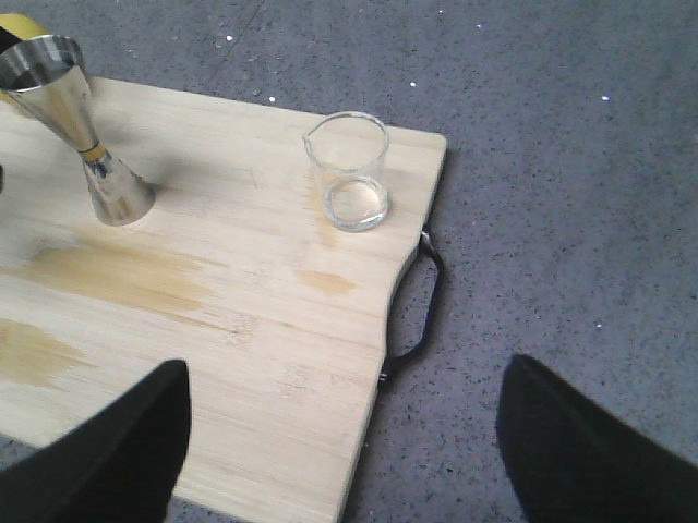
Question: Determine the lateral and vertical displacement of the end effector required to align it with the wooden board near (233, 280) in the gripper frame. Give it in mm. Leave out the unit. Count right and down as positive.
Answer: (-71, 61)

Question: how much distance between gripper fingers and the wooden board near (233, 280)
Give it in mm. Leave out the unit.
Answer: 221

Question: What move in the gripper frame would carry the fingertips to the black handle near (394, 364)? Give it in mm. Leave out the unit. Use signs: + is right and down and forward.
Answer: (24, 92, 155)

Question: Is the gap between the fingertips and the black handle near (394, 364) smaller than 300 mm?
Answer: Yes

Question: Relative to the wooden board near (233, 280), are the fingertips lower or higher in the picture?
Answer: Lower

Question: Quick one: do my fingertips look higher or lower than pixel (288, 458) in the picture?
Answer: Higher

